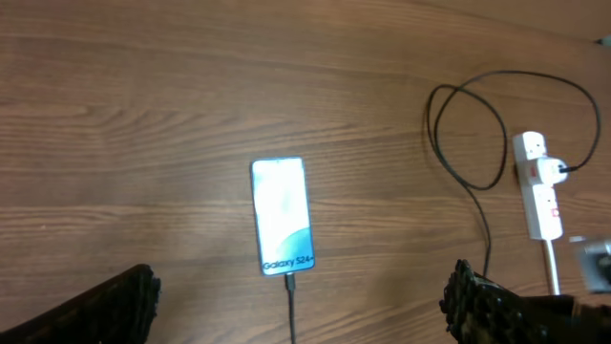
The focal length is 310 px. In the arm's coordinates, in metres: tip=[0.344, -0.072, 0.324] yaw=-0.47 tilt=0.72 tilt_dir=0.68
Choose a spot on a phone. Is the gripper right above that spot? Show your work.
Phone: at (277, 172)
Spot straight below the gripper: (217, 243)
Offset right in the picture ≈ 0.075 m
Offset up in the picture ≈ 0.098 m
Picture right, in the arm's axes = (cos(yaw), sin(yaw)) = (cos(-0.47), sin(-0.47)) = (0.892, -0.453)
Picture up, in the arm's axes = (-sin(yaw), cos(yaw)) = (0.453, 0.892)
Move = offset right × picture right + offset up × picture up = 0.075 × (0.892, -0.453) + 0.098 × (0.453, 0.892) = (0.111, 0.053) m
Goal = tip + move = (0.344, -0.072) + (0.111, 0.053) = (0.455, -0.019) m
Distance to move = √(0.111² + 0.053²) = 0.123 m
Lined up (within 0.02 m)? 0.123 ≥ 0.02, so no
